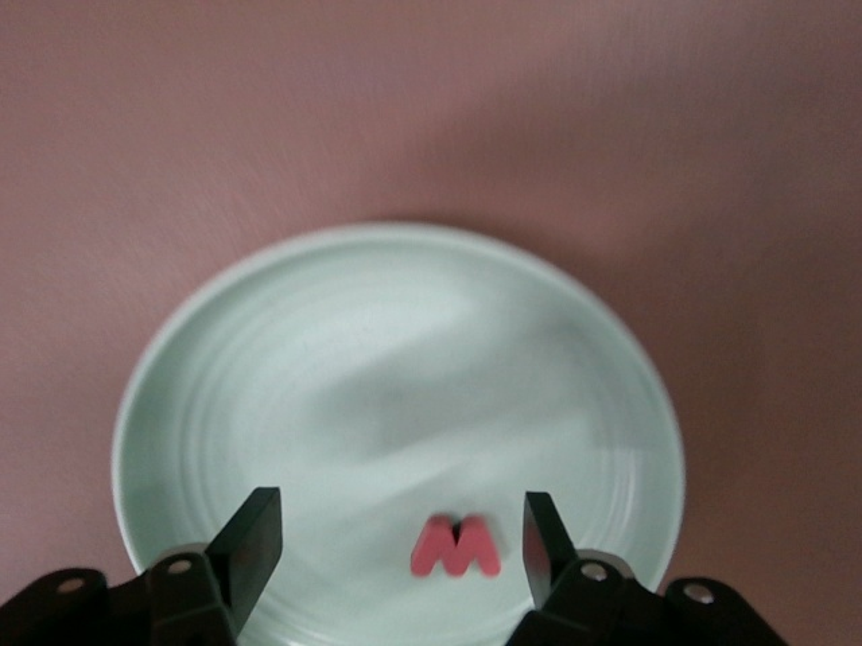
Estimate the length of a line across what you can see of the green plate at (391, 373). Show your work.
Physical span ≈ 18.8 cm
Edges: (116, 434), (678, 434)
Apparent span = 678 - 116 = 562 px
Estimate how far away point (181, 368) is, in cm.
18.2
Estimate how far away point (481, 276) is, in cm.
17.5
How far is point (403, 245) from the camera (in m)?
0.163
